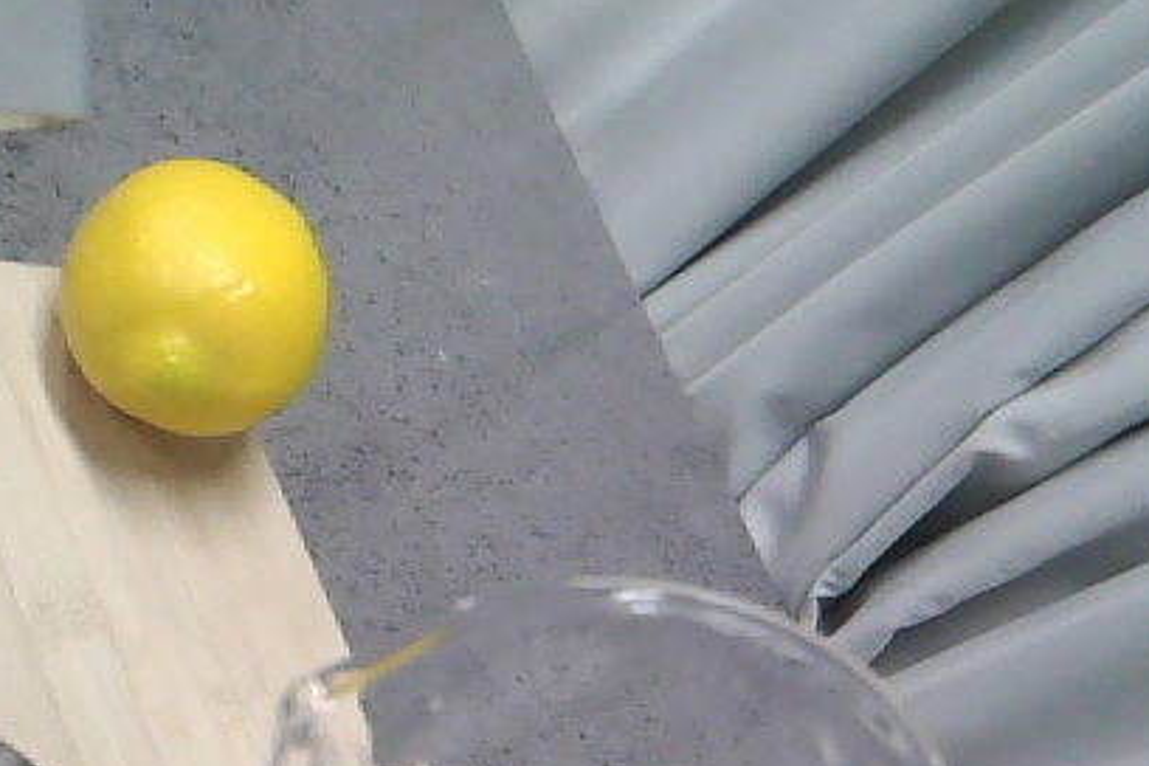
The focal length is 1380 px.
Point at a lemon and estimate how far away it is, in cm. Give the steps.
Location: (192, 291)
Edges: (154, 424), (238, 171)
Size in the image = sqrt((238 - 154)^2 + (424 - 171)^2) = 267 px
Real size: about 6.9 cm
Distance = focal length * real size / size in the image = 1380 * 6.9 / 267 = 35.7 cm
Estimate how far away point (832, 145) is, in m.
0.685
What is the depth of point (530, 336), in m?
0.611
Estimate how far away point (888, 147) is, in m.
0.664
